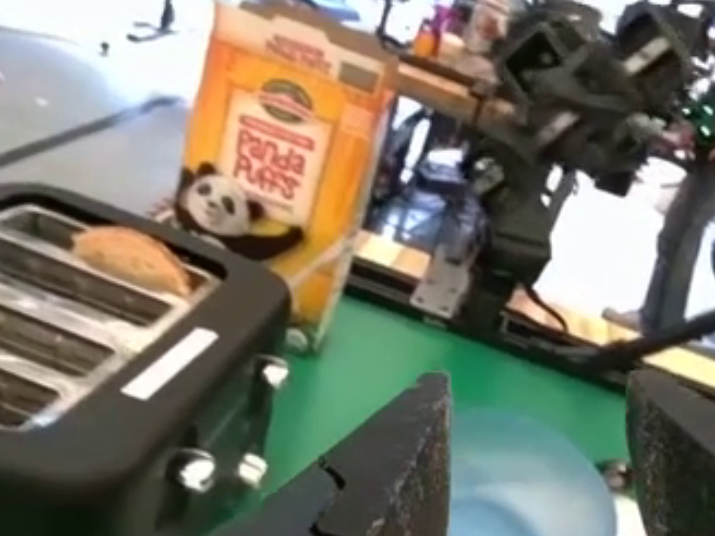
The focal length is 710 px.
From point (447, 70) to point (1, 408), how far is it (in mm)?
2018

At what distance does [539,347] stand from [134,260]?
49.4 cm

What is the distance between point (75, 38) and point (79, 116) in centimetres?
96.7

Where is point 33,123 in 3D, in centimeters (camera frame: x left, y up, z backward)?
(128.9, 58.6, -312.0)

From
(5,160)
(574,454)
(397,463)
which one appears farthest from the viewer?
(5,160)

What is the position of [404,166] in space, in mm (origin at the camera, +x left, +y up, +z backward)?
(-220, 451, -3173)

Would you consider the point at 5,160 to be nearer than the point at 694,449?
No

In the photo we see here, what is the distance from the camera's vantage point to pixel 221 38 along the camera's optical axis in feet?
1.997

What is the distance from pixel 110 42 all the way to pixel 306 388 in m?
3.819

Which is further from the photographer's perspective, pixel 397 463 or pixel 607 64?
pixel 607 64

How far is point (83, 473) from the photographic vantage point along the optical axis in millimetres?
321

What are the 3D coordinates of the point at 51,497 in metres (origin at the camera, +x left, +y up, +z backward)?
(0.126, -0.097, -0.317)

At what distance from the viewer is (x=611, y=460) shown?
2.205 feet

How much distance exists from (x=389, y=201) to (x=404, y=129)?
0.324 metres

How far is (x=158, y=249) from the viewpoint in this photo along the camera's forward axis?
0.484 meters

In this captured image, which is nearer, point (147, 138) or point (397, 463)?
point (397, 463)

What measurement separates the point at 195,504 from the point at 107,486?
0.098 meters

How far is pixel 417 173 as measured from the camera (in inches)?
126.11

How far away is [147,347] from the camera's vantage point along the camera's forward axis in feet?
1.334

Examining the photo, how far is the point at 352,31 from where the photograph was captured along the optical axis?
0.576 meters

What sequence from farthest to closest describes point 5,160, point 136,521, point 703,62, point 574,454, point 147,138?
1. point 147,138
2. point 5,160
3. point 574,454
4. point 703,62
5. point 136,521

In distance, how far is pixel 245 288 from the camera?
48.5 cm

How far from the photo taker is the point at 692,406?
8.5 centimetres
